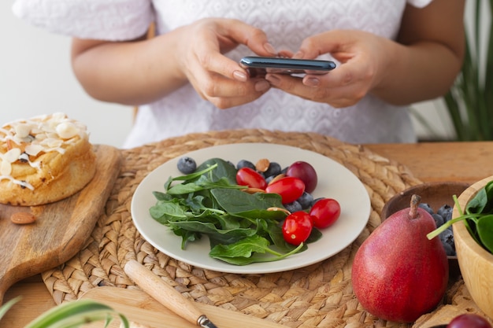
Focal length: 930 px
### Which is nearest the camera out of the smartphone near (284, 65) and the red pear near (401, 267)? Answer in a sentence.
Of the red pear near (401, 267) and the smartphone near (284, 65), the one nearer the lens is the red pear.

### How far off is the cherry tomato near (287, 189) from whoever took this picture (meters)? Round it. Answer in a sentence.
The cherry tomato near (287, 189) has a depth from the camera of 0.85 meters.

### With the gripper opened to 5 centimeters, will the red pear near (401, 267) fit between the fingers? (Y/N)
N

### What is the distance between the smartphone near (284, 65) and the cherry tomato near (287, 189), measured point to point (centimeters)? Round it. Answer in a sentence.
The cherry tomato near (287, 189) lies at a distance from the smartphone near (284, 65) of about 11 centimeters.

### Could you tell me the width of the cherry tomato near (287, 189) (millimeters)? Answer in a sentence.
The real-world width of the cherry tomato near (287, 189) is close to 24 millimeters.

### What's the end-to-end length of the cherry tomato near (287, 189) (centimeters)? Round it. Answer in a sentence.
The actual length of the cherry tomato near (287, 189) is close to 4 centimeters.

